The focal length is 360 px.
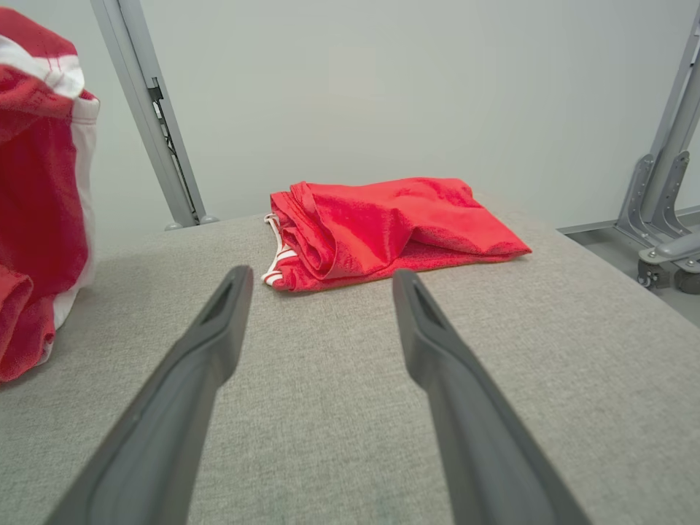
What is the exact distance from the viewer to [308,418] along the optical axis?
19.2 centimetres

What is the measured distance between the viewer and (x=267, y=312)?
0.260m

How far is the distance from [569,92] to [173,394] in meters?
0.867

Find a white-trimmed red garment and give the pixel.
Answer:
(1,211)

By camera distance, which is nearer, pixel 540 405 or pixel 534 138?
pixel 540 405

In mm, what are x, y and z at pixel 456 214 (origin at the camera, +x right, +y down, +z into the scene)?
(95, -43, 323)

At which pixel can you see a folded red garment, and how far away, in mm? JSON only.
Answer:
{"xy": [388, 227], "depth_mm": 291}

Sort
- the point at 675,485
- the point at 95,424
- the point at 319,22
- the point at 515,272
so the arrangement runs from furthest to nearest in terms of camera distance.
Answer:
the point at 319,22
the point at 515,272
the point at 95,424
the point at 675,485

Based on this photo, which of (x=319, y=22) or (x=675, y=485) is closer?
(x=675, y=485)

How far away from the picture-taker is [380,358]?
223 millimetres

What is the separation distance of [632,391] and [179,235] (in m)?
0.419

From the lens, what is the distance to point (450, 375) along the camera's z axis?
7.6cm

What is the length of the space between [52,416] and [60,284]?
94mm

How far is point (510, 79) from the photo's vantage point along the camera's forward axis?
66.8 centimetres

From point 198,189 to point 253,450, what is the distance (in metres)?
0.590

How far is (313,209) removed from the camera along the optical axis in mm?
310

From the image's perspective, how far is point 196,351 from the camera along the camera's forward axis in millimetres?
73

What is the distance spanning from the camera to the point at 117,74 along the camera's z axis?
0.531m

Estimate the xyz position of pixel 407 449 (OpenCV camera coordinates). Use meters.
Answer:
(0.028, 0.093, 0.178)
